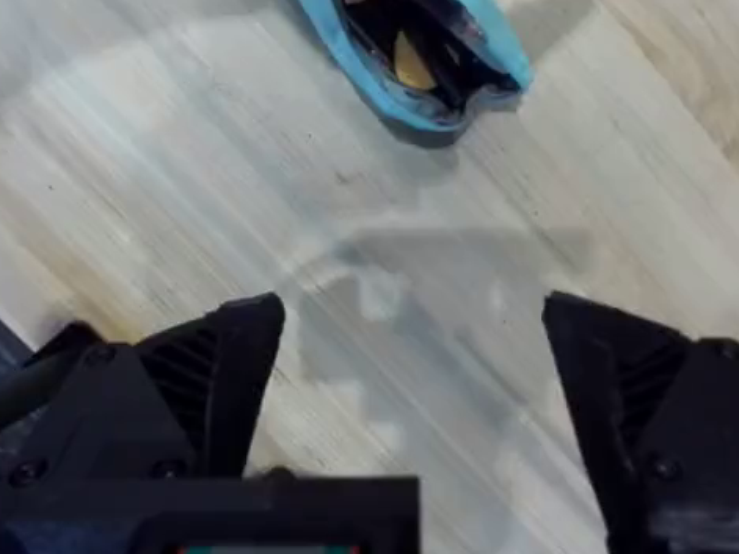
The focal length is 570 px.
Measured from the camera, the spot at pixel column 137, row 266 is 41 cm away.
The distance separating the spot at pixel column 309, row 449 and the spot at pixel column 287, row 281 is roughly 12 cm.
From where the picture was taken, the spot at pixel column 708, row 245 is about 39 cm away.
